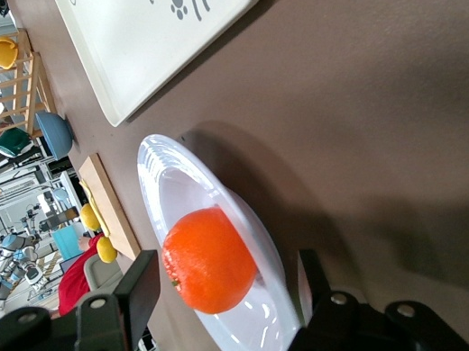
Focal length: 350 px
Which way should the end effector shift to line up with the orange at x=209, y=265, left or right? Left.
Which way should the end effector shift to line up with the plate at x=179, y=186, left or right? Left.
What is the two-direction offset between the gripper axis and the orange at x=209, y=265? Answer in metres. Left 0.015 m, down 0.027 m.
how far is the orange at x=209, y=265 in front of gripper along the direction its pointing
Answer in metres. 0.052 m.
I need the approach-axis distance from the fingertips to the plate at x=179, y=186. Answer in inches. 5.2 in.
